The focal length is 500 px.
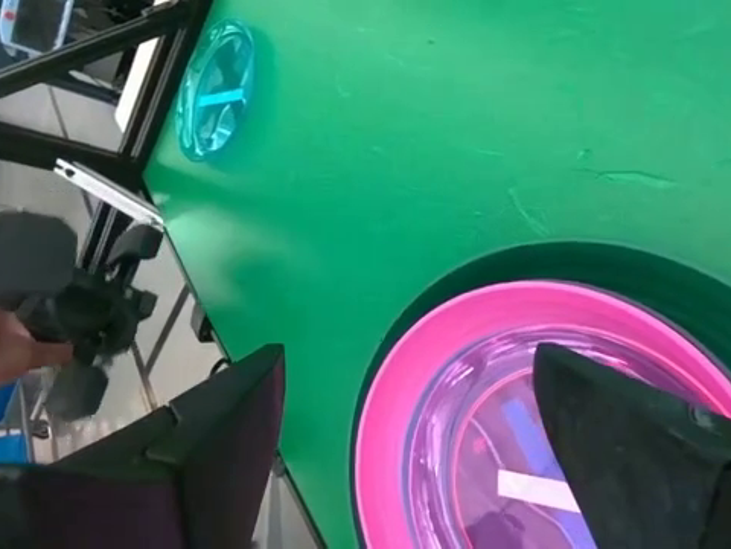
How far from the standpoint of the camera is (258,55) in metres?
0.49

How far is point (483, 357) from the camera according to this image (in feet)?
0.82

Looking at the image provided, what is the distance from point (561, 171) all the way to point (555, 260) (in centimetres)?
6.5

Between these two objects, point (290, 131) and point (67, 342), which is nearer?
point (67, 342)

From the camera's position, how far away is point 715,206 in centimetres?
21.7

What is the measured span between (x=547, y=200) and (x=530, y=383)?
3.97 inches

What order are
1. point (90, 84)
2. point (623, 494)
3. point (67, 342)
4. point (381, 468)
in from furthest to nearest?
point (90, 84)
point (67, 342)
point (381, 468)
point (623, 494)

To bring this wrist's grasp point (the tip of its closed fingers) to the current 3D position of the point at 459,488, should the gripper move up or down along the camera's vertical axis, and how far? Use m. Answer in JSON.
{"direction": "down", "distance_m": 0.092}

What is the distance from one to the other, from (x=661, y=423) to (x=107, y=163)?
707mm

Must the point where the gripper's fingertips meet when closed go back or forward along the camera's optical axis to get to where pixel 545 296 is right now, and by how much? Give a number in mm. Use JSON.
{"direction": "forward", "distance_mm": 115}

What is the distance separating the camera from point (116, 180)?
2.122ft

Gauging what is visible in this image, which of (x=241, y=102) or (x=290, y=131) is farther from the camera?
(x=241, y=102)

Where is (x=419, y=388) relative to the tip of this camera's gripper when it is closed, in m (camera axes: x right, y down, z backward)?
(0.020, 0.043, -0.162)

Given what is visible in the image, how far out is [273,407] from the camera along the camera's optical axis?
96mm

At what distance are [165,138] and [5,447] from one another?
3.08 meters

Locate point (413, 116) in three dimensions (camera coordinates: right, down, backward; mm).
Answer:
(33, -109, -344)

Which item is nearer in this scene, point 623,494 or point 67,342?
point 623,494

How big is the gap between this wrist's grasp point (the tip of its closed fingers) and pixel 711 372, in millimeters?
138

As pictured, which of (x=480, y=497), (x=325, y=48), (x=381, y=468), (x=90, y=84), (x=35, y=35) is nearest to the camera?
(x=480, y=497)

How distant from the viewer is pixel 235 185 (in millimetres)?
499

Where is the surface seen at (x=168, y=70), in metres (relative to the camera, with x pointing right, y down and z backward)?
(-0.243, -0.251, -0.606)

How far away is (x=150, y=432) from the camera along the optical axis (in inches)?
2.60

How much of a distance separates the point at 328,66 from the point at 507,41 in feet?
0.55

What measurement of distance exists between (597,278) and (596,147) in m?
0.08

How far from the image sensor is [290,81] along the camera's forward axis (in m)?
0.45

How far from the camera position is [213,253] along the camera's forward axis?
1.688 ft

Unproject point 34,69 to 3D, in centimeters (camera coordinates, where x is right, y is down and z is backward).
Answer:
(-35.9, -22.2, -52.8)
